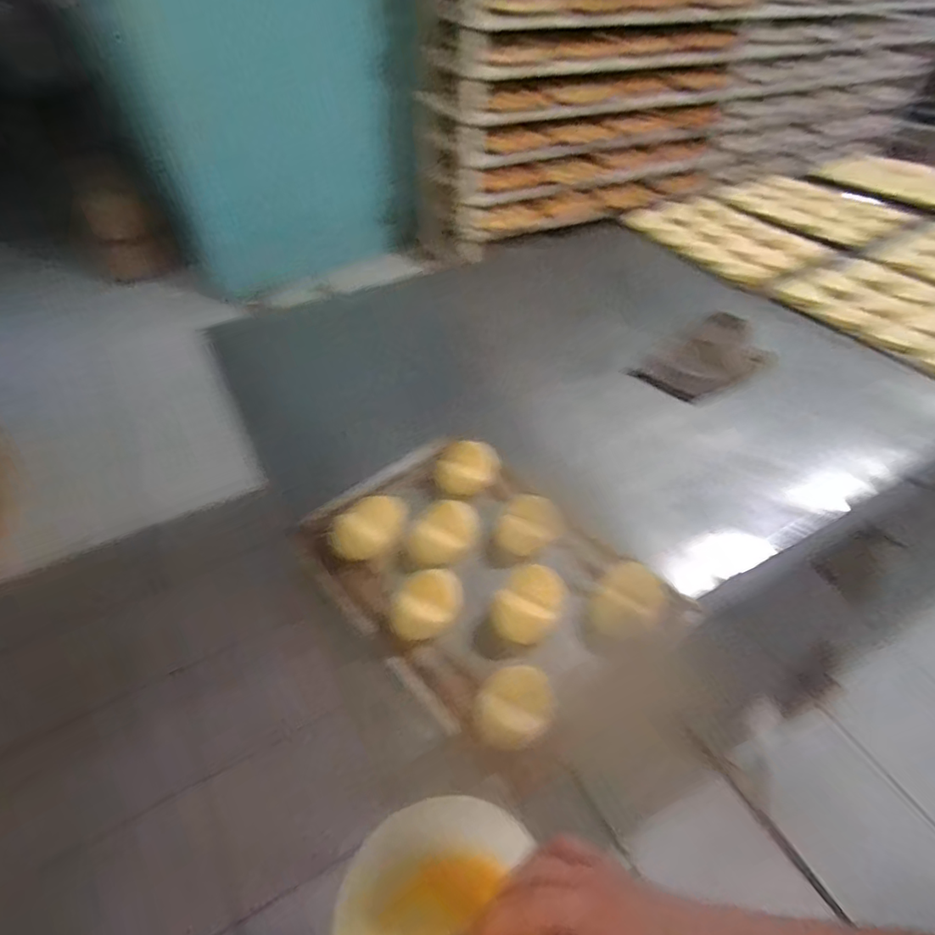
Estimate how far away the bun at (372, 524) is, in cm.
74.9
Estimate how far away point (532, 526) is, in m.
0.750
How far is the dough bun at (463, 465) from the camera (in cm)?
83.3
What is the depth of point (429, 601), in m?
0.657
